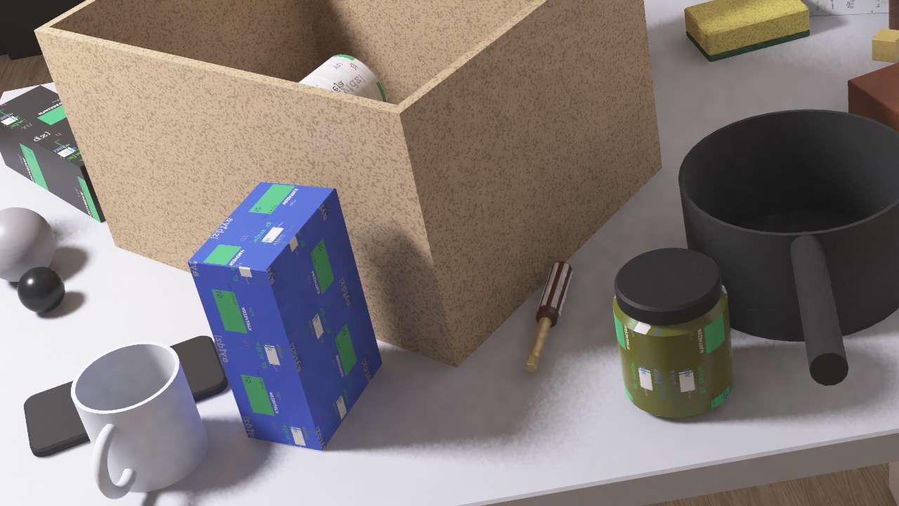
From the lens, the block at x=886, y=46 is about 130.9 cm away.
The jar at x=673, y=332 and the sponge at x=744, y=25 differ in depth, and the closer of them is the jar.
From where the picture was taken, the point at x=484, y=323 is about 107.5 cm away.
The picture puts the ball at x=41, y=289 at a depth of 119.9 cm.
The segment joining the ball at x=41, y=289 and the jar at x=673, y=332 has a length of 56.5 cm.
Between the point at x=687, y=393 and the point at x=301, y=2, the one closer to the camera is the point at x=687, y=393.
The real-world distance between the block at x=886, y=46 and the point at x=607, y=96 is approximately 33.1 cm.
